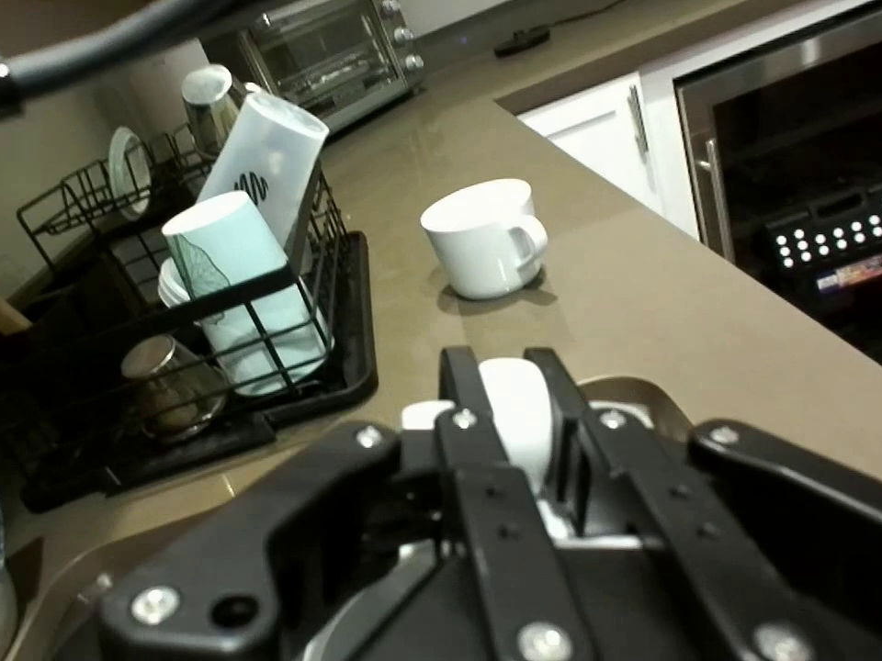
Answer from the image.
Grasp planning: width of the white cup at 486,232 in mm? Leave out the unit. 86
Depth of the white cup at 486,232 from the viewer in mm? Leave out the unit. 510
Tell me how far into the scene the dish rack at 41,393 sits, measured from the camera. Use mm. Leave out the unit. 485
